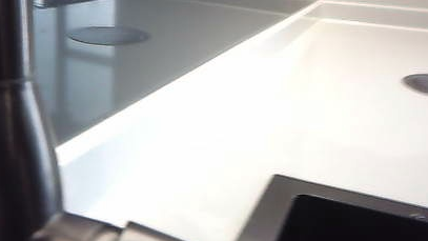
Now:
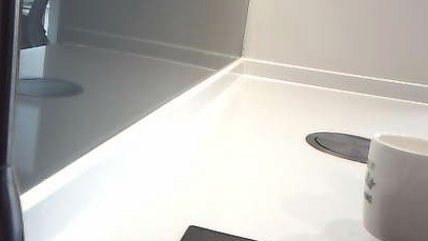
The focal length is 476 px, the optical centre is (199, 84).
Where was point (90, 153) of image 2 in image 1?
[156, 95]
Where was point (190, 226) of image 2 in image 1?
[275, 175]
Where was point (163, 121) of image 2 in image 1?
[236, 64]
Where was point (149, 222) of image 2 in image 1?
[226, 171]
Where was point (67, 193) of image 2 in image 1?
[132, 138]
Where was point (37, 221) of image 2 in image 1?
[98, 168]
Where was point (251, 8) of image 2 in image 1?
out of view
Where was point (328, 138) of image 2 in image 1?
out of view
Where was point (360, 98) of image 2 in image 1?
out of view
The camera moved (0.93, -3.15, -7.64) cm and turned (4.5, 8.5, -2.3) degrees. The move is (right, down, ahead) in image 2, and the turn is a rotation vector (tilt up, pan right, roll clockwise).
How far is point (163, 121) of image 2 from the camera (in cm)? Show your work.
Match in image 1: (236, 64)
Lens distortion: small
Without the rotation = (236, 64) rotated by (-4.5, -8.5, 2.3) degrees = (165, 102)
Parallax in y = 102 - 121 = -19 px
Pixels from centre = 102 - 84 = 18 px
Depth = (focal length * move down - pixels from centre * move ahead) / parallax = (476 * (-3.15) - 18 * (-7.64)) / (-19) = (-1499.4 - (-137.52)) / (-19) = -1361.88 / (-19) = 71.7 cm
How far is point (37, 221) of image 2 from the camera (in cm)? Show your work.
Match in image 1: (98, 168)
Lens distortion: small
Without the rotation = (98, 168) rotated by (-4.5, -8.5, 2.3) degrees = (14, 206)
Parallax in x = 14 - 37 = -23 px
Pixels from centre = 14 - 199 = -185 px
Depth = (focal length * move right - pixels from centre * move ahead) / parallax = (476 * 0.93 - (-185) * (-7.64)) / (-23) = (442.68 - 1413.4) / (-23) = -970.72 / (-23) = 42.2 cm
